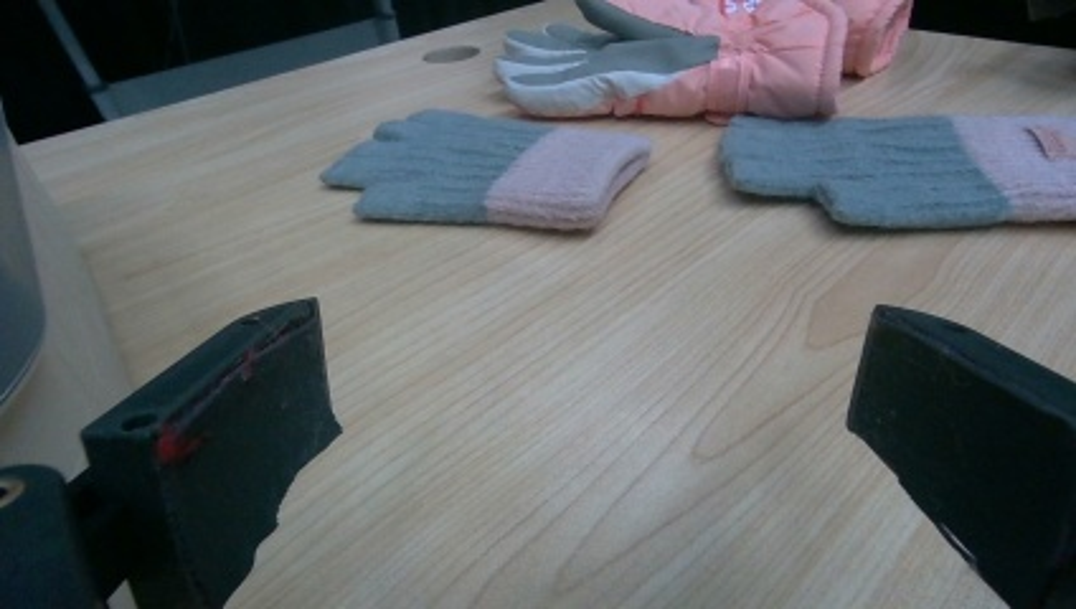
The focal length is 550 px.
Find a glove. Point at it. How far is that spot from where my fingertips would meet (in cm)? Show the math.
Where the fingertips would meet: at (585, 341), depth ≈ 11.4 cm
Glove: at (450, 168), depth ≈ 27.3 cm
Forward = object depth - fingertip depth = 27.3 - 11.4 = 15.9 cm
Right of the fingertips ≈ -5.3 cm
Down from the fingertips ≈ -7.5 cm
Distance = √(forward² + right² + down²) = √(15.9² + (-5.3)² + (-7.5)²) = 18.4 cm
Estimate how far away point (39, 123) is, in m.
1.256
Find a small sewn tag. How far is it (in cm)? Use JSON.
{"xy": [1046, 133], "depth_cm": 24.1}
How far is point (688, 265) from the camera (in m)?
0.213
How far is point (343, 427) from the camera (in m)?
0.165
